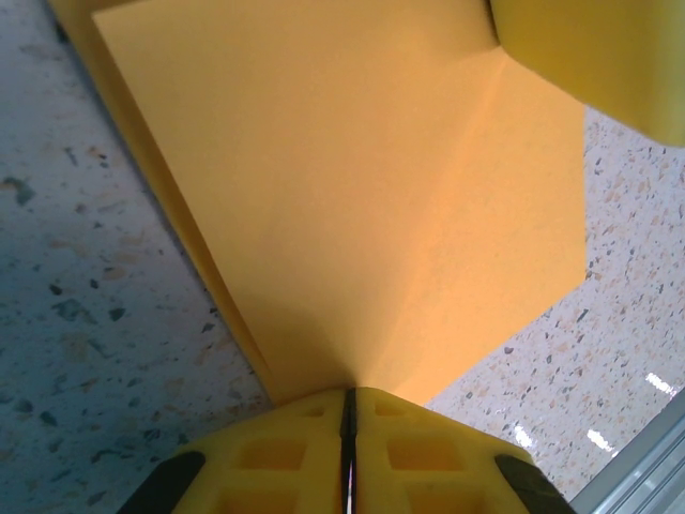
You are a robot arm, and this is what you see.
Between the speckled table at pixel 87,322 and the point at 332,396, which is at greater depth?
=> The point at 332,396
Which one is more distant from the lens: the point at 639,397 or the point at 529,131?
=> The point at 639,397
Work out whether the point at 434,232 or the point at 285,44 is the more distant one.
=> The point at 434,232
